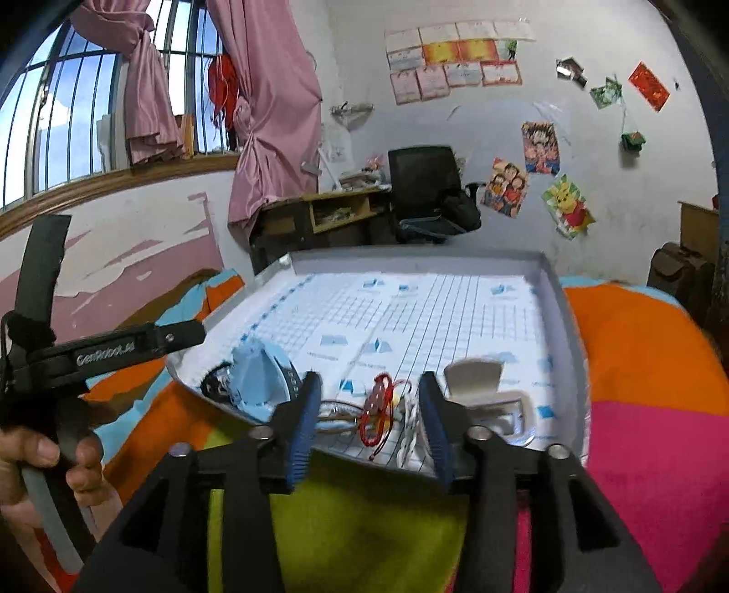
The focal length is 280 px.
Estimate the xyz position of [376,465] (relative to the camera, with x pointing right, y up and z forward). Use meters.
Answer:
(0.004, -0.075, 0.117)

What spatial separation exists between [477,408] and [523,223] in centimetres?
192.3

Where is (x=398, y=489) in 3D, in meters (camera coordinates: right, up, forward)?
(0.019, -0.107, 0.140)

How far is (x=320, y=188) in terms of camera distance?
63.70 inches

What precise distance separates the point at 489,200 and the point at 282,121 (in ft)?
4.634

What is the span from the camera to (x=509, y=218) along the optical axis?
1.674 metres

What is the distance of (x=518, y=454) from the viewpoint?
6.8cm

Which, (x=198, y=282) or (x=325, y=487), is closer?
(x=325, y=487)

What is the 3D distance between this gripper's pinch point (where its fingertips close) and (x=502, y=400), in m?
0.072

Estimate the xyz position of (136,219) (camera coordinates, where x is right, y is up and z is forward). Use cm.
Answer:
(-81.1, 31.1, 69.7)

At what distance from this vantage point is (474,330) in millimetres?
223

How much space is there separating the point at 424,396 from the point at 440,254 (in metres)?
0.241

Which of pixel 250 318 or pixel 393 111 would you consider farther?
pixel 393 111

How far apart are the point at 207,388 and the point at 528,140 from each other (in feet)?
6.745

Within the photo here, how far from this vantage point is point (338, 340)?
25.1cm

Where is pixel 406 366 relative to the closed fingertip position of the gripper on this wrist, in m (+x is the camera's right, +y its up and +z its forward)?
(0.029, -0.008, 0.077)

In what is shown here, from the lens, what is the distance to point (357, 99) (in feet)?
5.730

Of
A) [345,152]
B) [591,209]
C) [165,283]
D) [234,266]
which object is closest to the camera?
[165,283]

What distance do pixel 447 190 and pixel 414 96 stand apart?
2.928 ft

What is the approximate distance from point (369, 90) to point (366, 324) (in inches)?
86.49

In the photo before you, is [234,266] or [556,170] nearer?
[234,266]

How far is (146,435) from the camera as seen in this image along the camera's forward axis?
20.6 centimetres

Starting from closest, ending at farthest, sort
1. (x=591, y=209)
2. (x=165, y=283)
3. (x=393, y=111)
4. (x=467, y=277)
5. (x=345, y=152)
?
(x=467, y=277), (x=165, y=283), (x=591, y=209), (x=393, y=111), (x=345, y=152)

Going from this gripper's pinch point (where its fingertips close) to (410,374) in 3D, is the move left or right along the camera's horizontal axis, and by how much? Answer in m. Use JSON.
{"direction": "right", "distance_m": 0.031}

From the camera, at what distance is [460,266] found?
0.306 metres

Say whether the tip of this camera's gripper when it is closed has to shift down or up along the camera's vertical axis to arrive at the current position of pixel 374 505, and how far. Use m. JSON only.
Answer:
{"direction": "down", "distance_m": 0.082}

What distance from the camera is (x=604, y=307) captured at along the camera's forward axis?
0.213m
